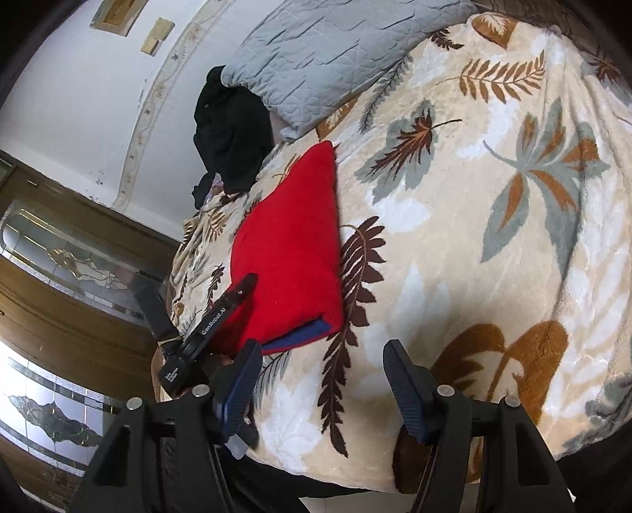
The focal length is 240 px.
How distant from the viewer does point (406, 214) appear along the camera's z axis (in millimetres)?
214

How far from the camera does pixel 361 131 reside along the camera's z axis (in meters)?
0.335

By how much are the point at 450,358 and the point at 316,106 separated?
480 millimetres

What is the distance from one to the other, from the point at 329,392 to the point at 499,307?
15.0 cm

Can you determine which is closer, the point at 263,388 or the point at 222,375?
the point at 222,375

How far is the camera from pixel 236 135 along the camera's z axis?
565mm

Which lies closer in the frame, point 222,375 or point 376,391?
point 222,375

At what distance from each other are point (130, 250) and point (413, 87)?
1.483 metres

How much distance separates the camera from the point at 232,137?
576 millimetres

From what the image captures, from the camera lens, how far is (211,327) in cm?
22.1

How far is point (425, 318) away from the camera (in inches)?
6.20

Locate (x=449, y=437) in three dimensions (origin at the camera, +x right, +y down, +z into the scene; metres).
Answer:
(0.037, 0.045, 0.051)

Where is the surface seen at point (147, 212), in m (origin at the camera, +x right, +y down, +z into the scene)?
(-1.071, -0.404, 1.187)

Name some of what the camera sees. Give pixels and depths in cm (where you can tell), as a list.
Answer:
- blanket (494, 256): 13.5 cm
- wooden glazed door (59, 276)
- red garment (292, 252): 24.8 cm

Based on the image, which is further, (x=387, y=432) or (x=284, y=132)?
(x=284, y=132)

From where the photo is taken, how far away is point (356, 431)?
0.163 meters

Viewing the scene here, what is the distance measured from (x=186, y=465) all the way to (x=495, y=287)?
176mm

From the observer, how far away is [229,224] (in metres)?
0.626
